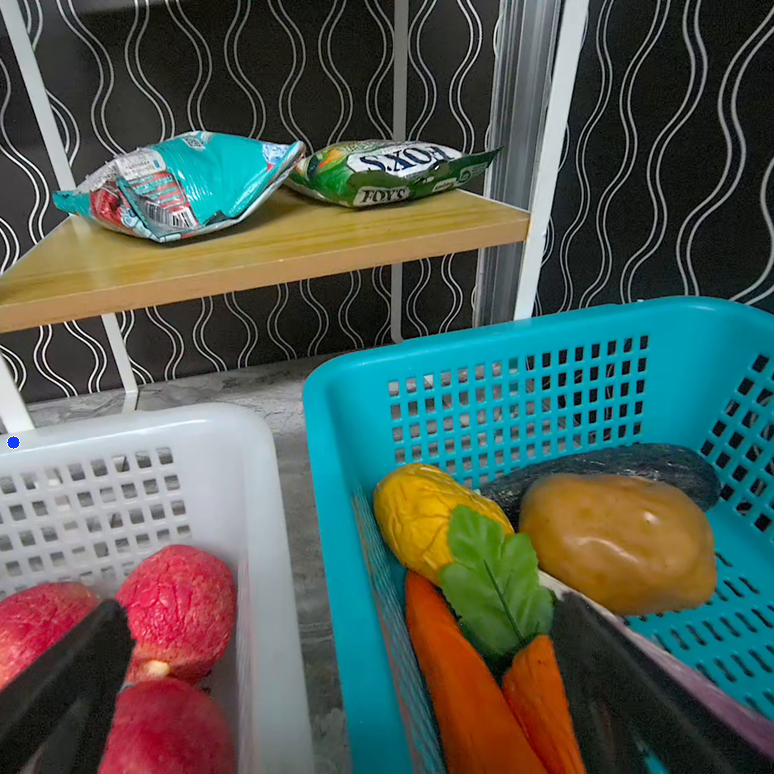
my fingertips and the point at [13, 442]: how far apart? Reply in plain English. The point at [13, 442] is 19.6 cm away.
